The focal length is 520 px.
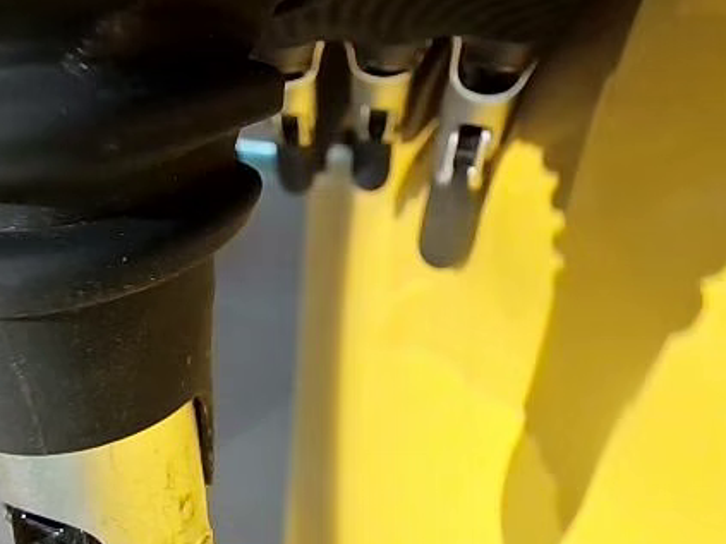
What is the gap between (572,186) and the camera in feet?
0.38

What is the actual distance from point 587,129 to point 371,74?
5.1 centimetres

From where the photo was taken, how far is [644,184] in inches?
3.90

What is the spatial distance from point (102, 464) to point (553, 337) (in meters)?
0.09

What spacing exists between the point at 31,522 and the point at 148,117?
0.05 meters

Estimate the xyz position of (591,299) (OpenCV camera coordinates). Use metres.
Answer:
(0.045, 0.005, 0.110)

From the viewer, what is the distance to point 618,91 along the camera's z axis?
105mm

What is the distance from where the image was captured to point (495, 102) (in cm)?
12.7

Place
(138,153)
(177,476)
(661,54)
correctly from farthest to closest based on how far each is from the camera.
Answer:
(661,54)
(177,476)
(138,153)

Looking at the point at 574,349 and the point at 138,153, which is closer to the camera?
the point at 138,153

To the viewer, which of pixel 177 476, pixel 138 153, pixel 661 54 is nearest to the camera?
pixel 138 153

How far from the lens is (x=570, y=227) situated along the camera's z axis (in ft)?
0.38

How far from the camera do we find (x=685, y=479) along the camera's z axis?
89mm

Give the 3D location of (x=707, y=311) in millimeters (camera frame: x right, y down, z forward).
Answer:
(52, 6, 87)

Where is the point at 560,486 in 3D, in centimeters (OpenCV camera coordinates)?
(4.0, 4.4, 11.5)

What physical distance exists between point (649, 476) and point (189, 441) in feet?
0.25

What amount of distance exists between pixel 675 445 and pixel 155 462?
0.08 meters

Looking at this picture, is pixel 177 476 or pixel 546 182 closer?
pixel 177 476

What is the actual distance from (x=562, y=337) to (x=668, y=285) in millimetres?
27

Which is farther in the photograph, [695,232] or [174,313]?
[695,232]

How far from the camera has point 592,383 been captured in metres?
0.11

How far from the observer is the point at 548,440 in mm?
119

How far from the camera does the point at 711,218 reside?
87 millimetres
